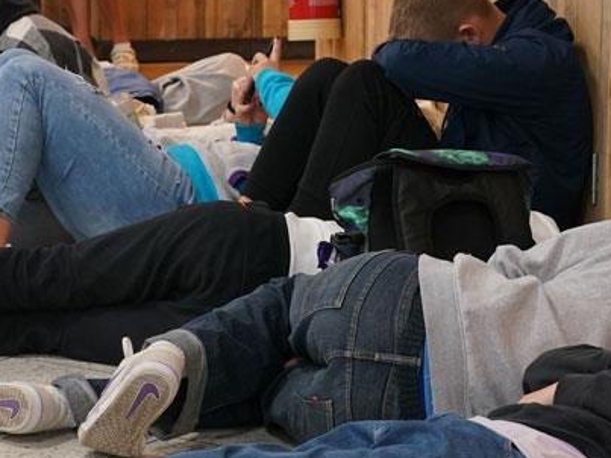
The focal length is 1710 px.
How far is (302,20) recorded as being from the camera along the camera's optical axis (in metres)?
6.44

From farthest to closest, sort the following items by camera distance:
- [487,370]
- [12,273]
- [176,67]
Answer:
[176,67], [12,273], [487,370]

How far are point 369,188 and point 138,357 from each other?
729mm

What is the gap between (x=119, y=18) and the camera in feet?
27.4

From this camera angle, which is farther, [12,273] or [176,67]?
[176,67]

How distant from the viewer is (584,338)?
269 cm

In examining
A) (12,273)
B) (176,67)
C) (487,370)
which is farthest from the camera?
(176,67)

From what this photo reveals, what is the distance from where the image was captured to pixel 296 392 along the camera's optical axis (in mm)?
2873

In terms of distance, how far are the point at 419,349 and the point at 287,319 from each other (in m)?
0.34

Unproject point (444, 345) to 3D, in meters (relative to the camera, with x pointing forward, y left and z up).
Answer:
(2.70, -0.22, -0.18)

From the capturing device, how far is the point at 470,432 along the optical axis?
88.3 inches

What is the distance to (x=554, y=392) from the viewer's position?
238cm

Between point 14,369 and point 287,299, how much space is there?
0.81m

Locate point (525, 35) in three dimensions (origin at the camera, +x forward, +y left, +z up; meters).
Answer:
(4.02, -0.52, 0.46)

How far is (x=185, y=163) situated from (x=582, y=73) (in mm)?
1031

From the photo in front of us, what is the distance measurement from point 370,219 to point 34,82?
3.05 feet

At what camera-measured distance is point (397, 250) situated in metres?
3.16

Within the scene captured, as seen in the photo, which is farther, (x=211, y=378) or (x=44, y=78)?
(x=44, y=78)

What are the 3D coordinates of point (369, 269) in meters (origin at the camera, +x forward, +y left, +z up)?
(2.82, -0.11, -0.07)

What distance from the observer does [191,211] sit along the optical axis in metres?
3.47

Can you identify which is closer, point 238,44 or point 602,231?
point 602,231

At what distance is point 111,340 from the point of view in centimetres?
350
